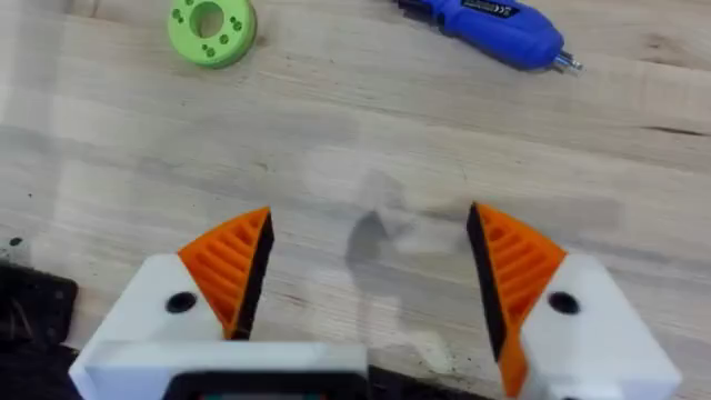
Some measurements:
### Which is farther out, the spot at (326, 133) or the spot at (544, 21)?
The spot at (326, 133).

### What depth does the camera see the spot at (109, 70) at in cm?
45 centimeters.

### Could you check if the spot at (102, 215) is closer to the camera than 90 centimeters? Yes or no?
Yes.

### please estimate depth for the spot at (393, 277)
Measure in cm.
40 centimeters.

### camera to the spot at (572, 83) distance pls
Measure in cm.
38 centimeters.

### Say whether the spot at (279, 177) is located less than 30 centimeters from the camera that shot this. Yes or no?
No.

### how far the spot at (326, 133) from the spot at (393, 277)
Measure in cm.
16 centimeters.

